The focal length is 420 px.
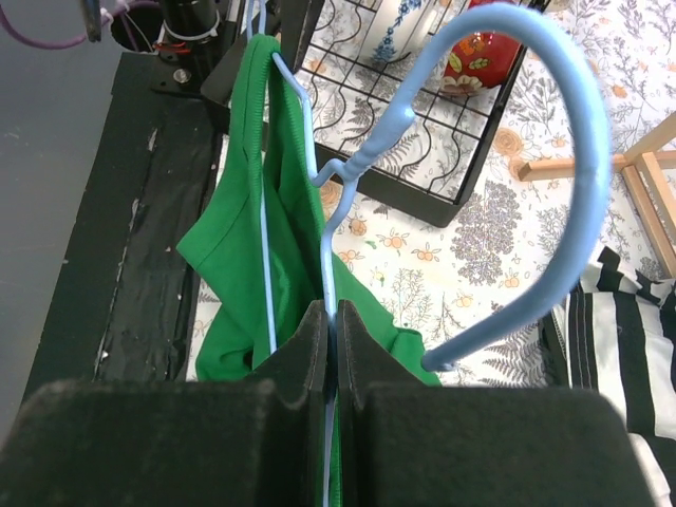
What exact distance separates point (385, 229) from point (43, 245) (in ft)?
1.127

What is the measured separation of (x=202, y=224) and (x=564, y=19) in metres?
0.599

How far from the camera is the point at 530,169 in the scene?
1.528ft

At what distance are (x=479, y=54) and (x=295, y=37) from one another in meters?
0.303

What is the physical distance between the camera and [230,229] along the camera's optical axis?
0.309m

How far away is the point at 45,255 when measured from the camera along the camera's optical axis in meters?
0.402

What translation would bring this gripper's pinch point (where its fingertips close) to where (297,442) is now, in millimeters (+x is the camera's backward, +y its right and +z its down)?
(100, -4, 3)

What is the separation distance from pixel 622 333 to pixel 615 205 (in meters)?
0.204

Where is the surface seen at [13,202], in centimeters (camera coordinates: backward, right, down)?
(-41.7, -33.1, -5.7)

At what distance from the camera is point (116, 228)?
0.418 m

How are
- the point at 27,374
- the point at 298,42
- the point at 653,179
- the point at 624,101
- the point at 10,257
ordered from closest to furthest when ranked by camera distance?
the point at 298,42 → the point at 27,374 → the point at 10,257 → the point at 653,179 → the point at 624,101

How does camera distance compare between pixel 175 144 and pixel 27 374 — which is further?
pixel 175 144

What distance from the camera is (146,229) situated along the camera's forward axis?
1.382ft

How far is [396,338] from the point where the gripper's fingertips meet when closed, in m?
0.228

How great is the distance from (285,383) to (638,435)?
14.05 inches

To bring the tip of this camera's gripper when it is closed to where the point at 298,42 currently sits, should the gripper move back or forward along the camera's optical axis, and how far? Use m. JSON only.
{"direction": "forward", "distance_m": 0.040}

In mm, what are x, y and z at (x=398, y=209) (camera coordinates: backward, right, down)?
(-433, 63, -51)

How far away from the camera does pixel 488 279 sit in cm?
43.9

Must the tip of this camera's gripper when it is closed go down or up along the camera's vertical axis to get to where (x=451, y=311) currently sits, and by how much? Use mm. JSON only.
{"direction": "down", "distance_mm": 35}

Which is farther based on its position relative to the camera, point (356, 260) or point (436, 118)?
point (436, 118)

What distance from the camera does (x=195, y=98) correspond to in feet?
1.580

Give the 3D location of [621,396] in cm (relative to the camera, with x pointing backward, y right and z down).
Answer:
(-33.6, 23.2, 11.3)

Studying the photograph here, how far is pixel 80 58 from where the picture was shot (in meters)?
0.484

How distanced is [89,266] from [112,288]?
0.034m

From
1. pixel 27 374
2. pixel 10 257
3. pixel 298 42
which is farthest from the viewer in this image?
pixel 10 257

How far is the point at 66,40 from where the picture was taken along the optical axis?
49.2 centimetres

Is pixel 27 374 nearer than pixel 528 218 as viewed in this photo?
Yes
